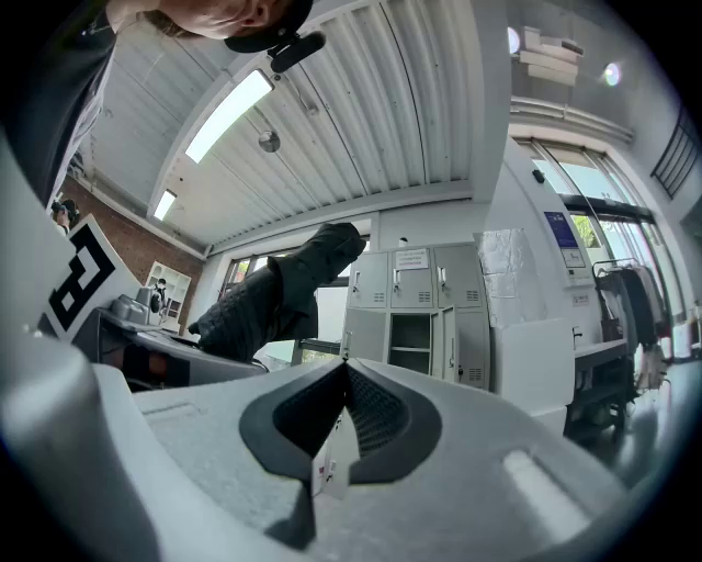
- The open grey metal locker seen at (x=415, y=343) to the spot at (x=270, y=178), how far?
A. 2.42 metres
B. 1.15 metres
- A.
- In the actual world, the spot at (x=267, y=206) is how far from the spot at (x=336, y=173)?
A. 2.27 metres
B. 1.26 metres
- B.
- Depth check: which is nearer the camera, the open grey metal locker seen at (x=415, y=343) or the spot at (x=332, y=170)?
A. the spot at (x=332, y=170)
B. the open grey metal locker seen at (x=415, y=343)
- B.
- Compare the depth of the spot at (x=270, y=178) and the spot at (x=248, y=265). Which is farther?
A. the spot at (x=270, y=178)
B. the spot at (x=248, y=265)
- B.
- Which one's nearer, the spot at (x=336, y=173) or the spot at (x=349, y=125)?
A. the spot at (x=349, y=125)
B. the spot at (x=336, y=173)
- A.
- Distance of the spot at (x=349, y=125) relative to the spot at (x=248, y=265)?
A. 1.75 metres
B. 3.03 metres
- B.
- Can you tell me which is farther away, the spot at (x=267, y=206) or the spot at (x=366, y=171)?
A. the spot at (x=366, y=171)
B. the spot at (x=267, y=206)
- B.
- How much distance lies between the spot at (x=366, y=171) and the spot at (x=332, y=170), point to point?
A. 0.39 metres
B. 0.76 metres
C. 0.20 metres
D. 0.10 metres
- A.
